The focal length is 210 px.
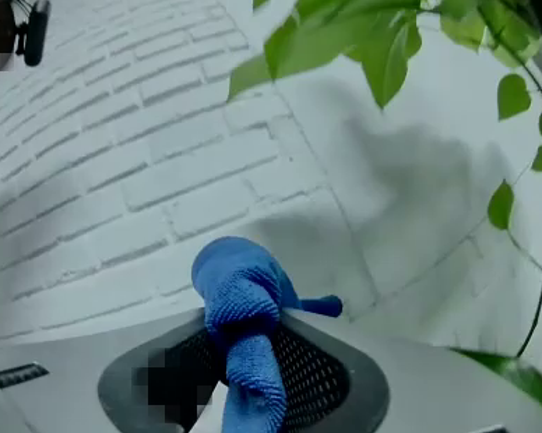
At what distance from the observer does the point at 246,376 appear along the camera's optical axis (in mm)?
69

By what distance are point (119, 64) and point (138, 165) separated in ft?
0.931

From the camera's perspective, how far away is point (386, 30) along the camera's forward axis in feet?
0.617

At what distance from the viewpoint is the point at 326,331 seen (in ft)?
0.257

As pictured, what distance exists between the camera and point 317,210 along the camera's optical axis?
32.9 cm

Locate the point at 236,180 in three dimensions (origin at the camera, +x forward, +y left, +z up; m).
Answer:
(0.322, 0.053, 0.055)

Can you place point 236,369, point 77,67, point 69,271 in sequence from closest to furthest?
point 236,369 → point 69,271 → point 77,67

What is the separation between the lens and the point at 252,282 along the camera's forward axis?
3.63 inches

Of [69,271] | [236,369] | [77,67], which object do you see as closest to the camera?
[236,369]

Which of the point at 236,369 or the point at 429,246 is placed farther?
the point at 429,246

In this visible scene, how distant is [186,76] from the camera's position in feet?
1.135

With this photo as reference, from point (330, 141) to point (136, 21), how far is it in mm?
604

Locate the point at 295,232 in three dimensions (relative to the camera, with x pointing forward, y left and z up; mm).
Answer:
(319, -37, -24)

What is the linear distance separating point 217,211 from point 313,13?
269mm

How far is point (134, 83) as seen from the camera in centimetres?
33.2

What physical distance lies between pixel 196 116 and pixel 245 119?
0.087 meters

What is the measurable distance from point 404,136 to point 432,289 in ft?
0.968

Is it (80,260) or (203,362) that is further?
(80,260)

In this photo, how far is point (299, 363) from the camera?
0.080 m

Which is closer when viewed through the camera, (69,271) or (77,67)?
(69,271)

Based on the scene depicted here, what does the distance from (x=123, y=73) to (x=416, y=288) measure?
0.716 metres

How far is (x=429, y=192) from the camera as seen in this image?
1.186 ft

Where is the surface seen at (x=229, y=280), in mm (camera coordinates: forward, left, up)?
(92, 18, -29)
